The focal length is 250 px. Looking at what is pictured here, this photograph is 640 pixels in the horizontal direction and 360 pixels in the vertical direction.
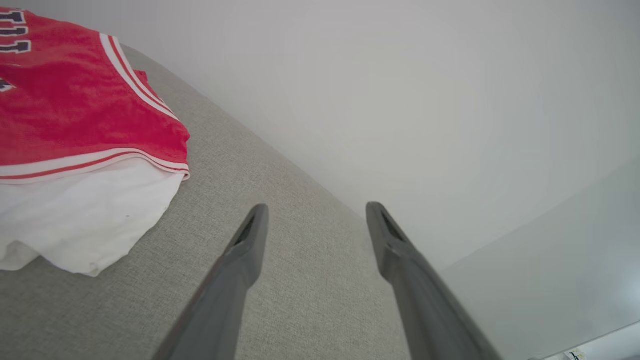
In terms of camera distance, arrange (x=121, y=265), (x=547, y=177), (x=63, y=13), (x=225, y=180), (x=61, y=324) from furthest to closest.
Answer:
(x=547, y=177)
(x=63, y=13)
(x=225, y=180)
(x=121, y=265)
(x=61, y=324)

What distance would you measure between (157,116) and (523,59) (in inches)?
25.58

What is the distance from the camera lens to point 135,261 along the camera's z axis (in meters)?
0.182

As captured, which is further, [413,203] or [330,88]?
[413,203]

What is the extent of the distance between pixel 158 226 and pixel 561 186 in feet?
2.977

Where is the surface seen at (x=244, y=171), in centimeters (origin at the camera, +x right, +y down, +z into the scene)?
(-10.1, -0.1, 32.3)

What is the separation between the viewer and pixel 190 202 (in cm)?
24.2

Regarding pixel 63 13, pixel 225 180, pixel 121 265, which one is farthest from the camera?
pixel 63 13

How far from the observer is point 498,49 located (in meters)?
0.471

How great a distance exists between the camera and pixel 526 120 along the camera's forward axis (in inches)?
21.55

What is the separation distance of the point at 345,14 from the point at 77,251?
499 millimetres

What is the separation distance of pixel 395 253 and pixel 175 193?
8.94 inches

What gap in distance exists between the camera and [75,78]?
0.648ft

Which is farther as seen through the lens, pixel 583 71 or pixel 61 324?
pixel 583 71

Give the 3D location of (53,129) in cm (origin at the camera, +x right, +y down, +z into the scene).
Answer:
(-21.5, -3.4, 18.4)

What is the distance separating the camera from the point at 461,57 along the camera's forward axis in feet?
1.582

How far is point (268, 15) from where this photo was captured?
17.68 inches

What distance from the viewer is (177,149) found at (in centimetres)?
25.9

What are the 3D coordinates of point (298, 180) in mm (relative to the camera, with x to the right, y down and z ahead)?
(-35, 13, 390)

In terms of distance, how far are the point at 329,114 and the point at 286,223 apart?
320 millimetres

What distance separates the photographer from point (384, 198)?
677 mm

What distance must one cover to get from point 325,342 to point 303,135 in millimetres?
433

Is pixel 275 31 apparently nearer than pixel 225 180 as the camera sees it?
No
